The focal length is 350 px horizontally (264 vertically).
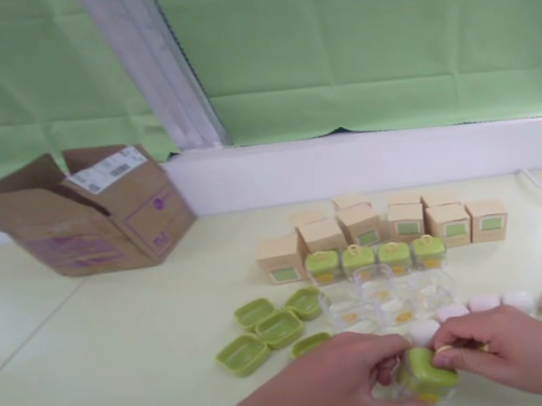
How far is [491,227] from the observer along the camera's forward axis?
43.0cm

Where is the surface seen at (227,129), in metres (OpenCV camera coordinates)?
(-0.076, -0.196, 0.796)

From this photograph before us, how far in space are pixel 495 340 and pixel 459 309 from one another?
0.418ft

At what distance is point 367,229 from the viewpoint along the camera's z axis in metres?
0.514

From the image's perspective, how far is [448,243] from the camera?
445 millimetres

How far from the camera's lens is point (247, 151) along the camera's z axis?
72.9cm

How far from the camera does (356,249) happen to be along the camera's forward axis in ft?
1.514

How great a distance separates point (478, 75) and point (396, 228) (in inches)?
19.20

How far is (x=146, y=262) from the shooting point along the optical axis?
2.187ft

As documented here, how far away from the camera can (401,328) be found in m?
0.366

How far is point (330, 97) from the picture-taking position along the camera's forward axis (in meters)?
0.710

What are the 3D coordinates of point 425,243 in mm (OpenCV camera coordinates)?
(195, 72, 431)

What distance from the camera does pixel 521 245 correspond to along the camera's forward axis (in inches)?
16.73

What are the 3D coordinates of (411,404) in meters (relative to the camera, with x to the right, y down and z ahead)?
(0.101, 0.204, 0.245)
